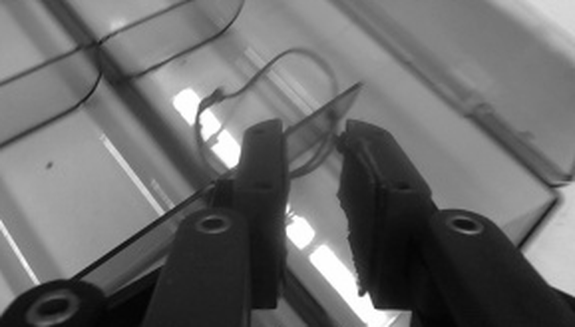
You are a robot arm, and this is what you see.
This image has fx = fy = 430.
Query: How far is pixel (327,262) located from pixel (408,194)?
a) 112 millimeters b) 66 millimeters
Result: b
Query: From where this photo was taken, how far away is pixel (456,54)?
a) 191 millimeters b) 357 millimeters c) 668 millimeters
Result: a
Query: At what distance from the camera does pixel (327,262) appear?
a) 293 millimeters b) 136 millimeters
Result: b
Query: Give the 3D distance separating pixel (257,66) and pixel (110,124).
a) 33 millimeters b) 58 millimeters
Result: b
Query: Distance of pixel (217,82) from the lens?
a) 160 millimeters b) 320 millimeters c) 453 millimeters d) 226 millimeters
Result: a
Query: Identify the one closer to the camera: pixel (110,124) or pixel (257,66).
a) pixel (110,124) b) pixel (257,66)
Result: a
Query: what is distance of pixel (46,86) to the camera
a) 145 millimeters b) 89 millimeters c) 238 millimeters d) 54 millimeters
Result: a
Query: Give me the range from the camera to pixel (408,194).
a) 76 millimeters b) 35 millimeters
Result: a
